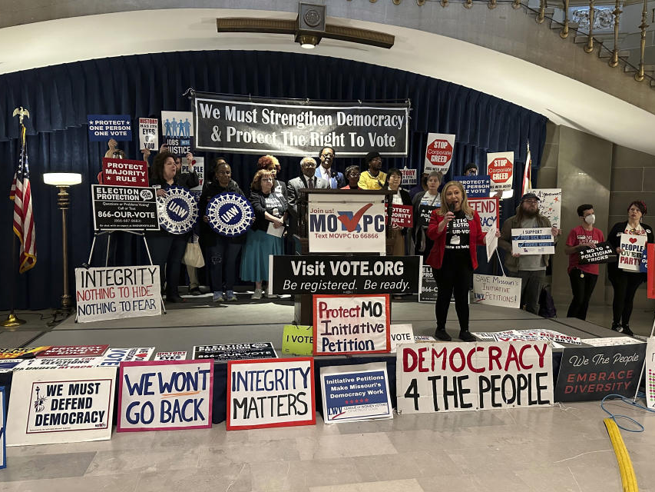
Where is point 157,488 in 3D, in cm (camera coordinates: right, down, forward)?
(-72, 103, 225)

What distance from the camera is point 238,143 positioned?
588 centimetres

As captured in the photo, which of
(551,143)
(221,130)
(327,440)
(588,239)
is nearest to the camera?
(327,440)

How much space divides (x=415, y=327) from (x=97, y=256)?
357cm

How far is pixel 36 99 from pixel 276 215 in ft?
9.32

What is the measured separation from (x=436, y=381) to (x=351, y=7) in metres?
3.52

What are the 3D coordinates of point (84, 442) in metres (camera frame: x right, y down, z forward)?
(-1.24, 1.00, 2.70)

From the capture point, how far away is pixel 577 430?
2.91 m

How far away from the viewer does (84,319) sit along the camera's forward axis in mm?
4388

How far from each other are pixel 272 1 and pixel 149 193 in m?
2.09

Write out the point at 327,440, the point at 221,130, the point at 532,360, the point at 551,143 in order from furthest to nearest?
the point at 551,143
the point at 221,130
the point at 532,360
the point at 327,440

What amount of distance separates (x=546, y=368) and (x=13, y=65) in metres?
5.58

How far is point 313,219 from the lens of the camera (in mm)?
3376

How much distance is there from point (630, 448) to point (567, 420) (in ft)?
1.30

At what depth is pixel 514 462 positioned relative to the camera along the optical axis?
252 centimetres

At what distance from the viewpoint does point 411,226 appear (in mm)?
5311

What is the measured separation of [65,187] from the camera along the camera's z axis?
5.07 metres

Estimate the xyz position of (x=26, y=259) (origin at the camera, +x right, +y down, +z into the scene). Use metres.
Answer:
(-2.95, 0.13, 5.21)

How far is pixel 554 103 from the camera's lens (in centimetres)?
618

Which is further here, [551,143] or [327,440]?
[551,143]

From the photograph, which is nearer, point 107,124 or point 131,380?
point 131,380

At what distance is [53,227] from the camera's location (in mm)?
5768

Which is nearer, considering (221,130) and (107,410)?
(107,410)
